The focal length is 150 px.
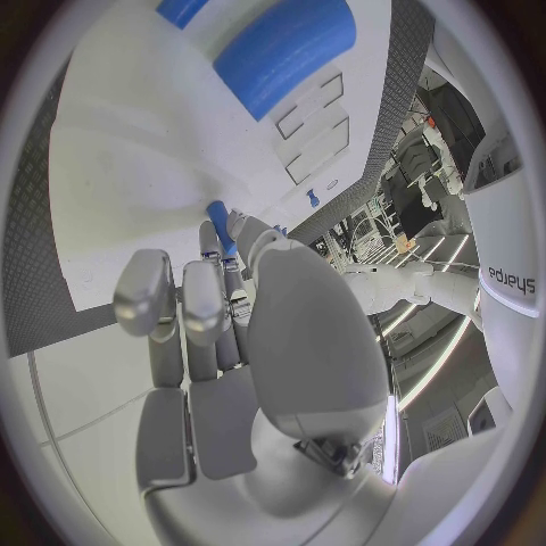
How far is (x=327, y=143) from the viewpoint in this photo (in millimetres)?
130

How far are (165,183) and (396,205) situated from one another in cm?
299.3

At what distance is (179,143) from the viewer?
7.8cm

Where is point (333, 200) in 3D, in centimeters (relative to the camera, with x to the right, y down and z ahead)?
(16.5, -14.4, 34.9)

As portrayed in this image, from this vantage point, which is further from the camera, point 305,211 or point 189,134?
point 305,211

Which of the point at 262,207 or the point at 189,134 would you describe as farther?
the point at 262,207

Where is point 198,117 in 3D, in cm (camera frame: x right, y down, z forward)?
(-4.4, -7.8, 7.1)

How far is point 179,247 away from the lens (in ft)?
0.550

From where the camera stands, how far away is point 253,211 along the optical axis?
0.642 ft

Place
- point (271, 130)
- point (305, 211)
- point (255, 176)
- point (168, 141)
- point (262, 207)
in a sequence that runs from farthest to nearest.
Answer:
point (305, 211) > point (262, 207) > point (255, 176) > point (271, 130) > point (168, 141)

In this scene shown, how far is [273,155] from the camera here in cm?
13.2

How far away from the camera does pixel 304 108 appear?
0.287 feet

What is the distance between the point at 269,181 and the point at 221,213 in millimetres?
65

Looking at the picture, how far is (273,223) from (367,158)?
0.723ft

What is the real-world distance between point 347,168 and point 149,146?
0.909 ft

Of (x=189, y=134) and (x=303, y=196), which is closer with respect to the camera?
(x=189, y=134)

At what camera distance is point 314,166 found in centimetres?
15.8

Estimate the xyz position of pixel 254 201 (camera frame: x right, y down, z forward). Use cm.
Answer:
(-1.7, -7.0, 18.1)

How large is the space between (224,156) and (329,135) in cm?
10.1

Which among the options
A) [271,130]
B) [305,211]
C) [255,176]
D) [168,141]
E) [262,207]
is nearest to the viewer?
[168,141]

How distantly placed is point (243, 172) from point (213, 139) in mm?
46

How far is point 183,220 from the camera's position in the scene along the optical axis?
137 mm

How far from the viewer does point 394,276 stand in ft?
1.212
